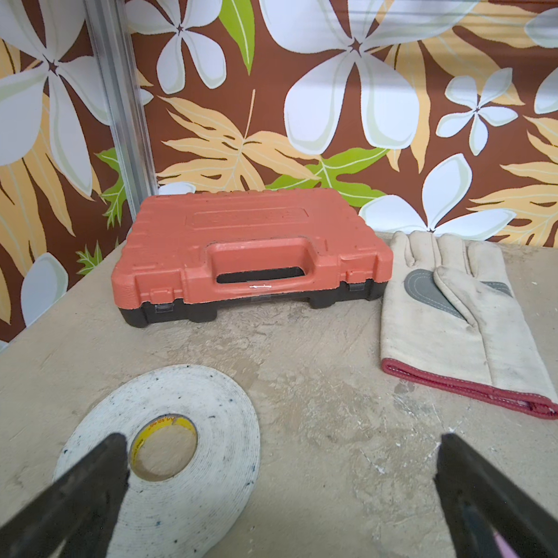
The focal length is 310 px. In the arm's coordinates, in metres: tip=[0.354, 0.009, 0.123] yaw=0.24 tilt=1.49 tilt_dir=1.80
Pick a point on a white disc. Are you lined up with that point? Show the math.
White disc: pixel (180, 512)
Where the gripper would land if it went straight down: below the picture
Error right in the picture ≈ -0.053 m
Error up in the picture ≈ 0.027 m
Picture right, in the arm's axes = (cos(yaw), sin(yaw)) = (cos(0.24), sin(0.24)) = (0.971, 0.238)
Picture up, in the arm's axes = (-sin(yaw), cos(yaw)) = (-0.238, 0.971)
Move = error right × picture right + error up × picture up = -0.053 × (0.971, 0.238) + 0.027 × (-0.238, 0.971) = (-0.058, 0.014) m
Goal = tip + move = (0.354, 0.009) + (-0.058, 0.014) = (0.296, 0.023) m
Distance to move = √((-0.058)² + 0.014²) = 0.060 m
Lined up (within 0.02 m)? 0.060 ≥ 0.02, so no
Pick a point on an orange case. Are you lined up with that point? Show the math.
Orange case: pixel (257, 239)
Where the gripper would land if it went straight down: below the picture
Error right in the picture ≈ -0.022 m
Error up in the picture ≈ 0.229 m
Picture right, in the arm's axes = (cos(yaw), sin(yaw)) = (cos(0.24), sin(0.24)) = (0.971, 0.238)
Picture up, in the arm's axes = (-sin(yaw), cos(yaw)) = (-0.238, 0.971)
Move = error right × picture right + error up × picture up = -0.022 × (0.971, 0.238) + 0.229 × (-0.238, 0.971) = (-0.076, 0.217) m
Goal = tip + move = (0.354, 0.009) + (-0.076, 0.217) = (0.278, 0.226) m
Distance to move = √((-0.076)² + 0.217²) = 0.230 m
Lined up (within 0.02 m)? 0.230 ≥ 0.02, so no
